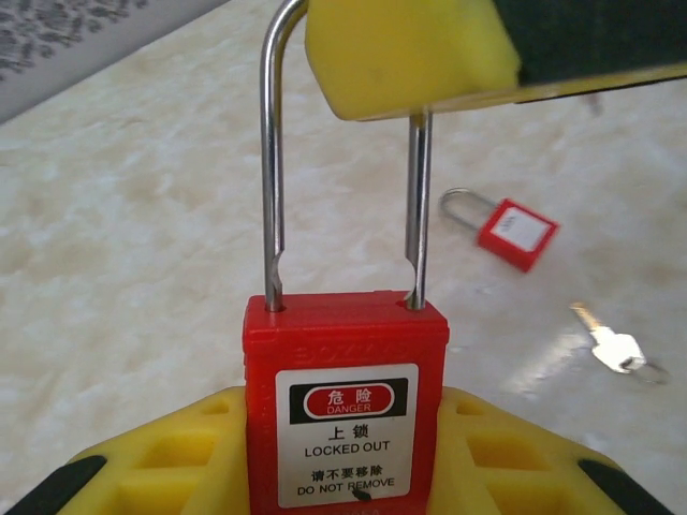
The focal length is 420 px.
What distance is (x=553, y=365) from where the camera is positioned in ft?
0.922

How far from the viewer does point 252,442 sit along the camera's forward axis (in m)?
0.079

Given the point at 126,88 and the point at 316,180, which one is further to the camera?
the point at 126,88

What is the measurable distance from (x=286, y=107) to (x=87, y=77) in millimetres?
273

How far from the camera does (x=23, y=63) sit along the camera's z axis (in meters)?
0.465

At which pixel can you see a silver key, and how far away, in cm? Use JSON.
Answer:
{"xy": [611, 348], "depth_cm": 28.0}

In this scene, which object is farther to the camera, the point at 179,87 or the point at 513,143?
the point at 179,87

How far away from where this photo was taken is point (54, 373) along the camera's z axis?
332mm

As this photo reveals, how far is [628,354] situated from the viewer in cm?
27.6

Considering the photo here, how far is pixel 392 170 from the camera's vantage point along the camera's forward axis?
0.374 metres

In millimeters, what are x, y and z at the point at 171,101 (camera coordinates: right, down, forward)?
(-182, -176, 461)

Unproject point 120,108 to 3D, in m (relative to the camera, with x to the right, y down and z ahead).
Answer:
(-0.241, -0.170, 0.468)

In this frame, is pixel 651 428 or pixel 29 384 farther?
pixel 29 384

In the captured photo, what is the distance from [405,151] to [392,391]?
1.080 feet

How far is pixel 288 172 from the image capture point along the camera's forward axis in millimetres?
391

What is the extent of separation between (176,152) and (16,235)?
172 mm

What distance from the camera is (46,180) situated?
43.3cm

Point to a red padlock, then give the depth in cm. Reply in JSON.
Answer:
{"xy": [344, 366], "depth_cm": 7.8}

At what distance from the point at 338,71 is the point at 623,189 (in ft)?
1.157
